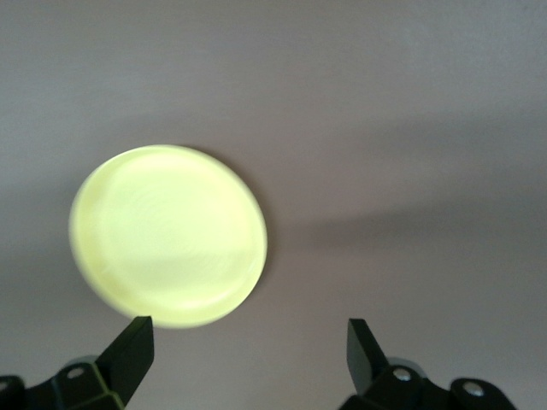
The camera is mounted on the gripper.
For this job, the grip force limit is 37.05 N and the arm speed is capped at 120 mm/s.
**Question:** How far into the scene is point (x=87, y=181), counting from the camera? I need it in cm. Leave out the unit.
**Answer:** 31.8

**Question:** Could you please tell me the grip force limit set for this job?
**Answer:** The grip force limit is 37.05 N.

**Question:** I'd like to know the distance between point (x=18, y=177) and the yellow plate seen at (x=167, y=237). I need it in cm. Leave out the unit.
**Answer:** 15.7

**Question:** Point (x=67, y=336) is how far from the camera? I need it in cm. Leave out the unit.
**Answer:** 36.8

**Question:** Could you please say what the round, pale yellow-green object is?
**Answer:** It looks like a shallow plate or bowl.

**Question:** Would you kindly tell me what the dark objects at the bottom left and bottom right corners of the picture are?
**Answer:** They are the black fingers of the gripper.

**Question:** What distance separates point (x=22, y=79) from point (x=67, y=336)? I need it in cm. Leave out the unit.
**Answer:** 27.1

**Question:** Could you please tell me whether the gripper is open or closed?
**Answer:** It is open.

